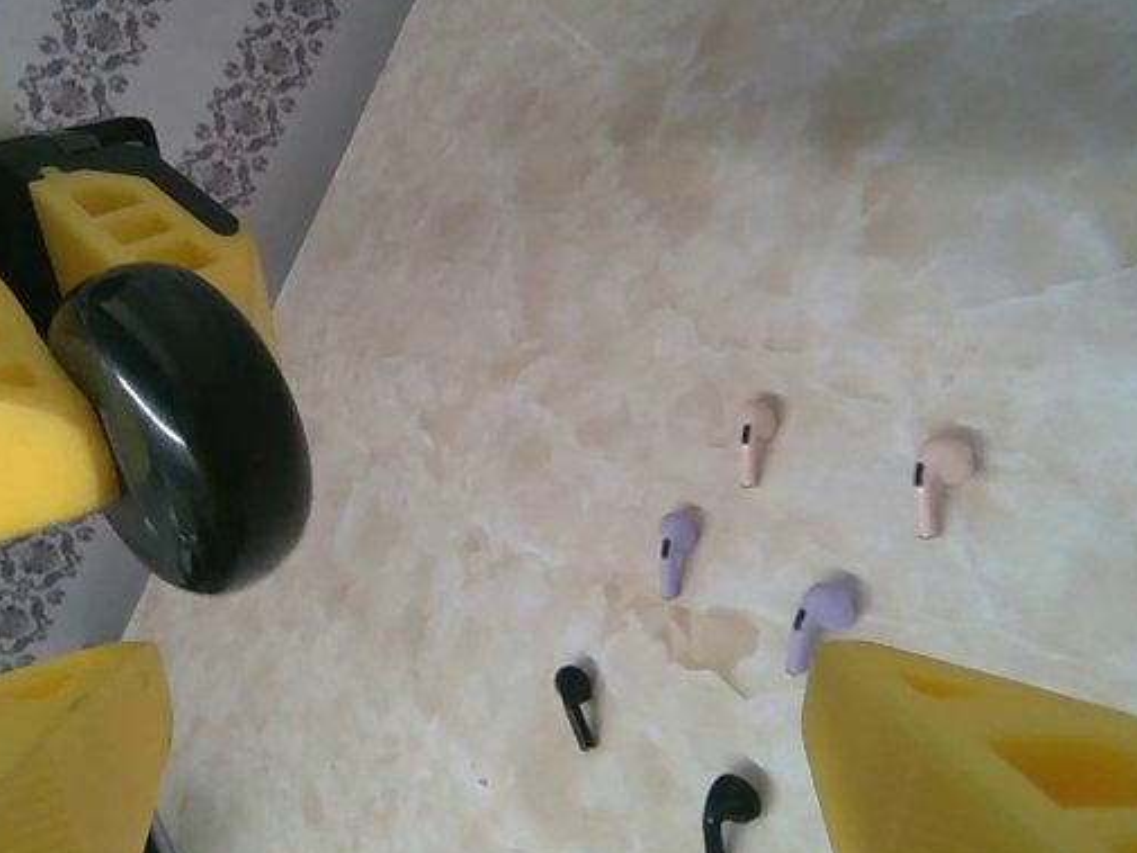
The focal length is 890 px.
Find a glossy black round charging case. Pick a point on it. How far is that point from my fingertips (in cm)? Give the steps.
Where the fingertips would meet: at (488, 686), depth ≈ 9.3 cm
Glossy black round charging case: at (190, 428), depth ≈ 10.9 cm
Forward = object depth - fingertip depth = 10.9 - 9.3 = 1.6 cm
Right of the fingertips ≈ -3.7 cm
Down from the fingertips ≈ -2.6 cm
Distance = √(forward² + right² + down²) = √(1.6² + (-3.7)² + (-2.6)²) = 4.8 cm
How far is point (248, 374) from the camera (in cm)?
11.5
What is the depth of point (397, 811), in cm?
41.2
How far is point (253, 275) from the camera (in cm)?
15.3
